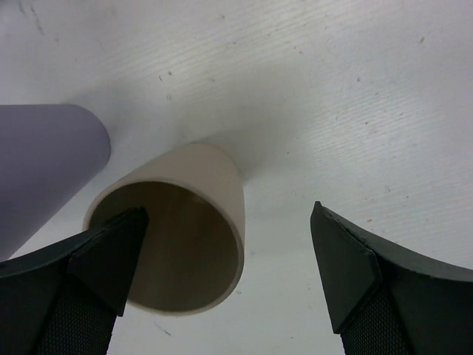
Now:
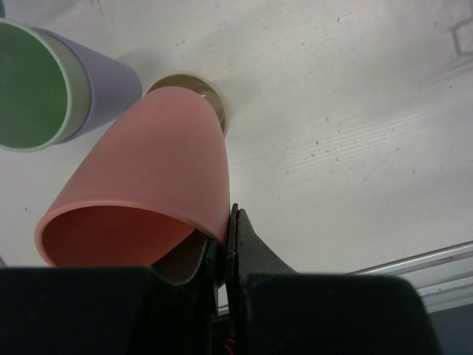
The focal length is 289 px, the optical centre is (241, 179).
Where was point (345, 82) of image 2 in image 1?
[423, 138]
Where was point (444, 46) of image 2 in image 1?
out of view
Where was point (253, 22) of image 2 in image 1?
[280, 44]
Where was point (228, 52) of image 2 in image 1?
[239, 90]
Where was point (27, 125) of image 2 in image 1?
out of view
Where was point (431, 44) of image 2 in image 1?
out of view
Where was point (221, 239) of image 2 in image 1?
on the gripper
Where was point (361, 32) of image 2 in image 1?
[459, 62]
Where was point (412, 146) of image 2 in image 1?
out of view
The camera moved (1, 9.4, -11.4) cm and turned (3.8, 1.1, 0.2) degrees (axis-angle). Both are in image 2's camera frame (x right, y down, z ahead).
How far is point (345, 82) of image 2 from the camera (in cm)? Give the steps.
Same point in image 1: (423, 138)
Lens distortion: small
Without the rotation = (423, 138) rotated by (-3.8, -1.1, -0.2) degrees = (414, 157)
Disparity in y = 157 - 82 = 75 px
Pixels from centre = 157 - 179 = -22 px
Depth = (focal length · move down - pixels from centre · move ahead) / disparity = (289 · 9.4 - (-22) · (-11.4)) / 75 = (2716.6 - 250.8) / 75 = 2465.8 / 75 = 32.9 cm
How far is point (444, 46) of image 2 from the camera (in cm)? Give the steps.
Same point in image 1: out of view, so can't triangulate
Estimated depth ≈ 30.6 cm
